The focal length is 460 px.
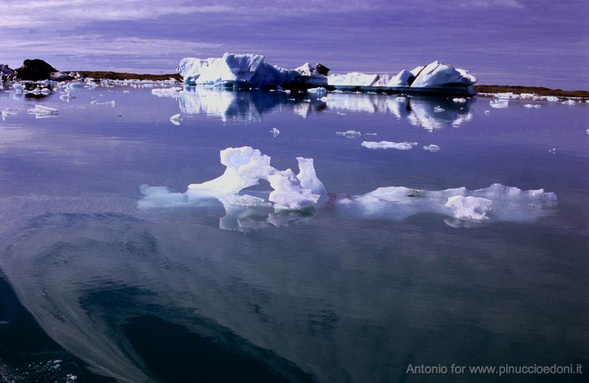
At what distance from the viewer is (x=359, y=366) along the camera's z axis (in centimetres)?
216

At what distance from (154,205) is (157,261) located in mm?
1386

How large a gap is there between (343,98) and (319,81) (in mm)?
13193

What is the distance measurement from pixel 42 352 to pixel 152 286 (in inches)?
29.8

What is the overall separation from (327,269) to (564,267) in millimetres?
1733

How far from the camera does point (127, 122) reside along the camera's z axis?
39.4 ft

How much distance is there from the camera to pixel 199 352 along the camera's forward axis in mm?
2207

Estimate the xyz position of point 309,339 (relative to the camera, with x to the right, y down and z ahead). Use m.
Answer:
(0.08, 0.75, 2.35)

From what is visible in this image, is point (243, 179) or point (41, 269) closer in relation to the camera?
point (41, 269)

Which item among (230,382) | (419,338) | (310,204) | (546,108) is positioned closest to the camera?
(230,382)

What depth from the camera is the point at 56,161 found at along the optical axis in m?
6.40

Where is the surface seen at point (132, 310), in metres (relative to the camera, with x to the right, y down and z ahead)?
(-0.89, 0.65, 2.55)

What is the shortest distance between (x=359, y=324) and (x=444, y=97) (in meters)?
37.6

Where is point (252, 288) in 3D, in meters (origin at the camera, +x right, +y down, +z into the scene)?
(-0.26, 0.59, 2.86)

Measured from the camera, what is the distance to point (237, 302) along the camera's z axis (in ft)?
8.77

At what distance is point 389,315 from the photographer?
8.53ft

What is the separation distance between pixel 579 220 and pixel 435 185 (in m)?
1.69

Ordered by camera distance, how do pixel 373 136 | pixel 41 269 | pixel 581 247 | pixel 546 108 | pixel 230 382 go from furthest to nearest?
pixel 546 108 → pixel 373 136 → pixel 581 247 → pixel 41 269 → pixel 230 382

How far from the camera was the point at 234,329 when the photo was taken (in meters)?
2.40

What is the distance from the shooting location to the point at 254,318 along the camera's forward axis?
2518 mm

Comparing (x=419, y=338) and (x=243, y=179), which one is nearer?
(x=419, y=338)

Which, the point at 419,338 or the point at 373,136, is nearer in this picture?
the point at 419,338

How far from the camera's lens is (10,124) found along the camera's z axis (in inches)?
421
